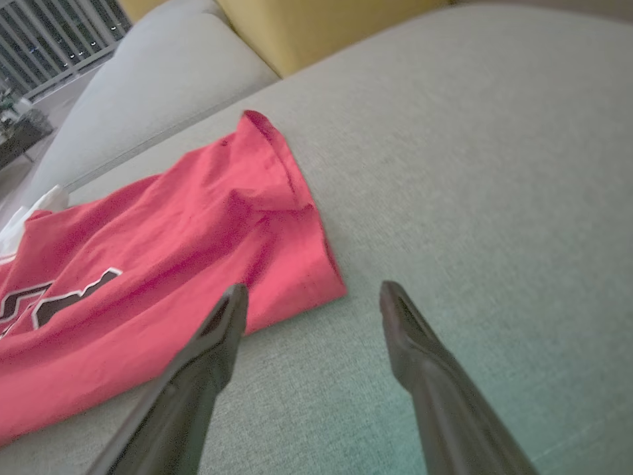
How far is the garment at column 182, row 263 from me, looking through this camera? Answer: The depth of the garment at column 182, row 263 is 201 mm.
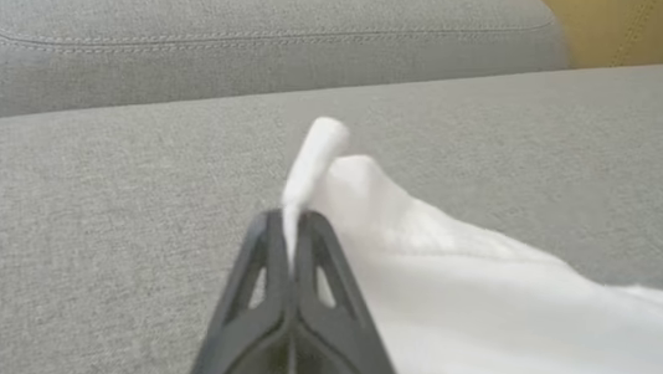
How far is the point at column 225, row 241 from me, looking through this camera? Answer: The depth of the point at column 225, row 241 is 214 mm.
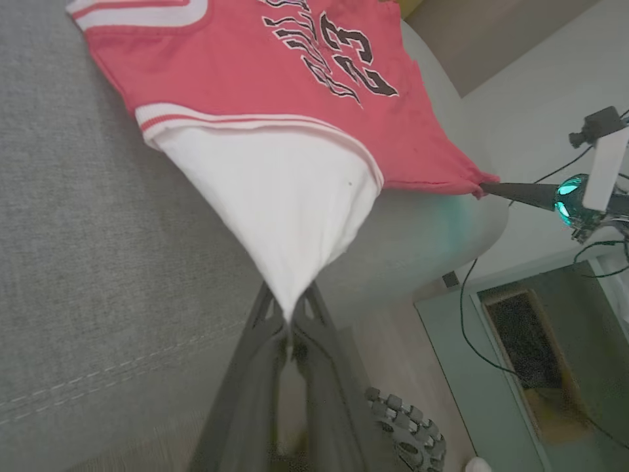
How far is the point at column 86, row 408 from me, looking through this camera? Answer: The depth of the point at column 86, row 408 is 115 mm.
